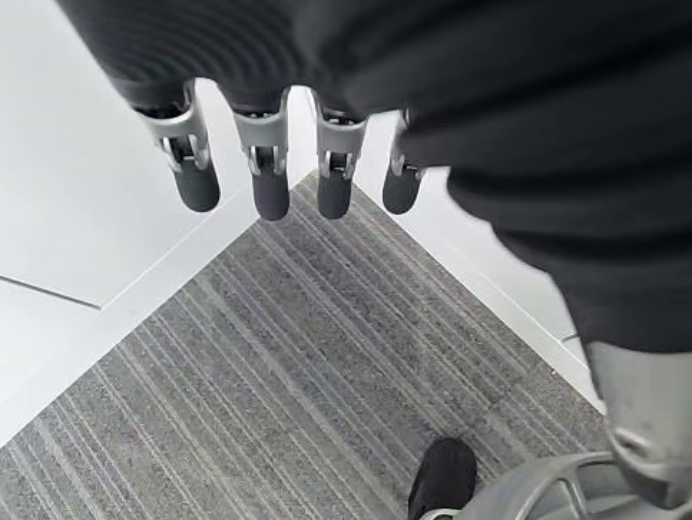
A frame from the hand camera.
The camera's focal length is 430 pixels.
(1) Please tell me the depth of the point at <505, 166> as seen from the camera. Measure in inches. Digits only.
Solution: 2.7
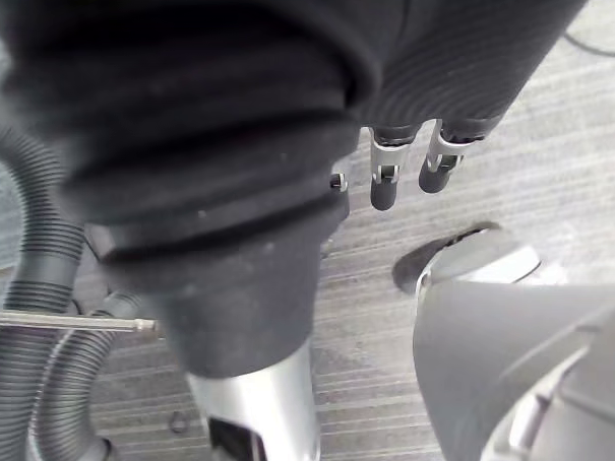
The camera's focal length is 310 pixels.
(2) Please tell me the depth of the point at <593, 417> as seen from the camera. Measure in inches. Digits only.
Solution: 4.6
